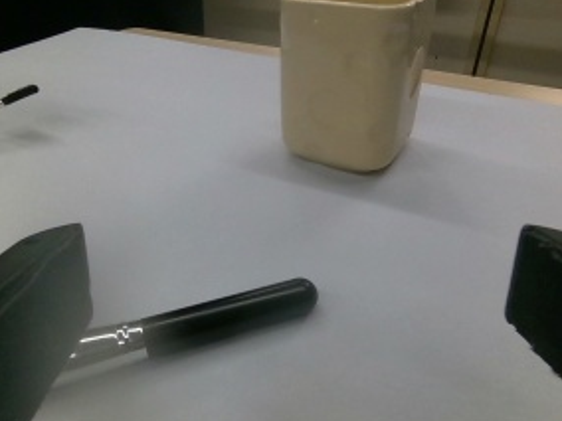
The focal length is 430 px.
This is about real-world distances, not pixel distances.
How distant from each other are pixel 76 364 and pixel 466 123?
1.077ft

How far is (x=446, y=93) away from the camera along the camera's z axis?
16.08 inches

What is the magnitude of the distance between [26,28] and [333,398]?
3.772 feet

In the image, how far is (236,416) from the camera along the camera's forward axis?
16.4 centimetres

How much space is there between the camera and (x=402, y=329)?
195 millimetres

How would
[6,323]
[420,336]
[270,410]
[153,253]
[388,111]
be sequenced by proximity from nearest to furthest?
[6,323] → [270,410] → [420,336] → [153,253] → [388,111]

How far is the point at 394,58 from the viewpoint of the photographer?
0.803 ft

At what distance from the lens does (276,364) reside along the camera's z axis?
0.181 m

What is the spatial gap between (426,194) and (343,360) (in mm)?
137

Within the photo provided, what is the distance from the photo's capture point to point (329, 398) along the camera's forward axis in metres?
0.170

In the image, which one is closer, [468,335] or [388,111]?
[468,335]

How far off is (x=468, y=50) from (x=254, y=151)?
4.376ft

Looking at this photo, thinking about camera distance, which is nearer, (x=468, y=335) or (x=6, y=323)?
(x=6, y=323)

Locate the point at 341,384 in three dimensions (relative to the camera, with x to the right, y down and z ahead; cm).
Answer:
(2.4, 7.0, 17.4)

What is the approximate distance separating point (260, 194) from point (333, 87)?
81mm

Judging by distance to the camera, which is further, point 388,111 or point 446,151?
point 446,151

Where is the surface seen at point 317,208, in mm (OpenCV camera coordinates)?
(22, -1, 267)

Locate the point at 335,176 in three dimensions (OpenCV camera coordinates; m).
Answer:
(0.037, -0.023, 0.296)

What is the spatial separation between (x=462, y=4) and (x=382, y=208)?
1.338m

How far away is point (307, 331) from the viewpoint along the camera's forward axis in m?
0.195

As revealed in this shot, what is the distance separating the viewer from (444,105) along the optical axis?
38.7 centimetres

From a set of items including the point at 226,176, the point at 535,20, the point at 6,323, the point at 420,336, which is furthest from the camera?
the point at 535,20

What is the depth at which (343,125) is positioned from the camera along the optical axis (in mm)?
275
